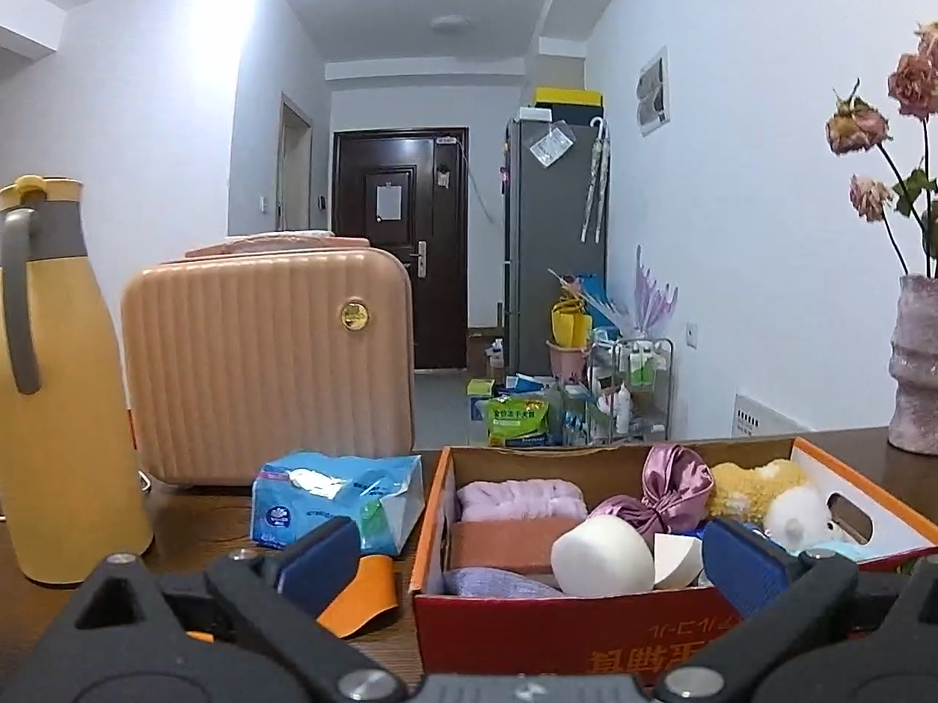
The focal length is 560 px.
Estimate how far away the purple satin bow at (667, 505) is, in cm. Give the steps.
True size ~ 5.9 cm
Endpoints: (640, 480), (693, 530)
Size in the image = sqrt((693 - 640)**2 + (530 - 480)**2) = 73 px
Distance from the camera = focal length * true size / size in the image = 560 * 5.9 / 73 = 45.3 cm
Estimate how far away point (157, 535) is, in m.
0.398
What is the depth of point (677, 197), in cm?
201.8
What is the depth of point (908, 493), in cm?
50.2
